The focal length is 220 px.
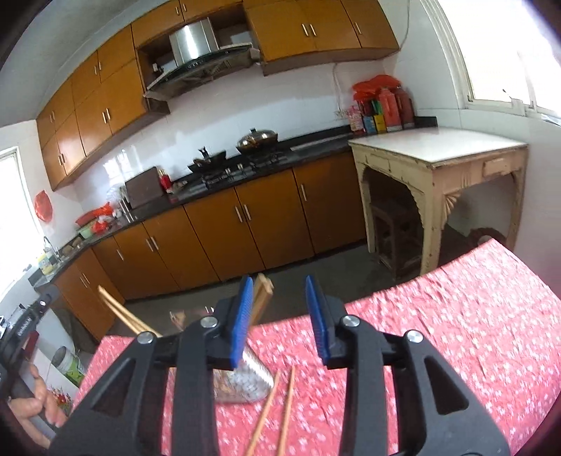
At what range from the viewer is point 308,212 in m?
1.397

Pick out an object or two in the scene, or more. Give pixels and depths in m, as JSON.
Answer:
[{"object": "cream side table", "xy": [438, 154], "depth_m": 0.526}, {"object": "holder", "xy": [245, 381], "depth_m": 0.243}]

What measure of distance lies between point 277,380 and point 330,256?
52.07 inches

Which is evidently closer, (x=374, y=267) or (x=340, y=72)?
(x=374, y=267)

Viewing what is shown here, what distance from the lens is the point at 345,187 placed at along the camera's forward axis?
1337 mm

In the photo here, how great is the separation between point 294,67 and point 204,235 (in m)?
1.500

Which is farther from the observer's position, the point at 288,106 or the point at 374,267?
the point at 288,106

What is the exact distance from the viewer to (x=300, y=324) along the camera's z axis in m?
0.396

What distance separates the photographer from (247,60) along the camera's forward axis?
123.9 centimetres

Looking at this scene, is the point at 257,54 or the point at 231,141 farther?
the point at 231,141

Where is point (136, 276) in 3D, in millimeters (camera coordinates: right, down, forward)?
(-1241, 415, 1536)

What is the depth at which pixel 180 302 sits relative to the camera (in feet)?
5.073

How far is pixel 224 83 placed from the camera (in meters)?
1.462

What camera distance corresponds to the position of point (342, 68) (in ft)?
4.743

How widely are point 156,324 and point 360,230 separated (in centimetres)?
169.7

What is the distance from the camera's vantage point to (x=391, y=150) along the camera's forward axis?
0.708 meters

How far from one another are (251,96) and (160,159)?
991 mm

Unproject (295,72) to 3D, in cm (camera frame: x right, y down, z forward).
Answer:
(13.0, -130.5, 146.1)
